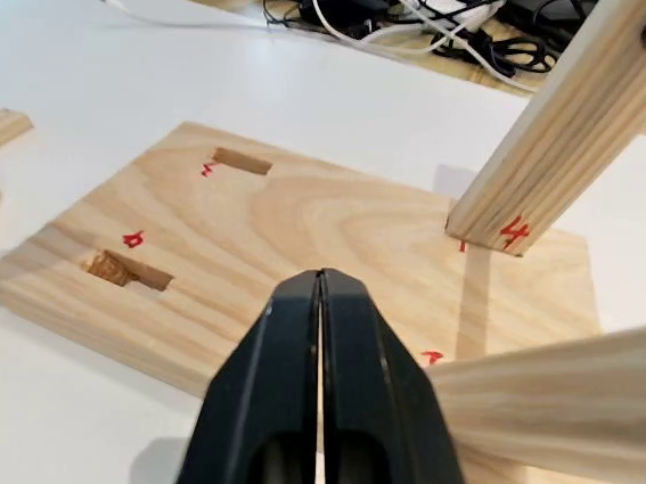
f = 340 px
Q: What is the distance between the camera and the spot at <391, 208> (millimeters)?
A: 183 mm
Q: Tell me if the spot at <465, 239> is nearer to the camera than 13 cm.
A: No
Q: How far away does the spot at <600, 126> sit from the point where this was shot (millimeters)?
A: 127 mm
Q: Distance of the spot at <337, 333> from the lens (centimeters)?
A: 6.9 cm
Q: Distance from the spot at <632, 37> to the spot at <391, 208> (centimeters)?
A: 10.6 cm
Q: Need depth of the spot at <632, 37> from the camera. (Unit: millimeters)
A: 107 mm
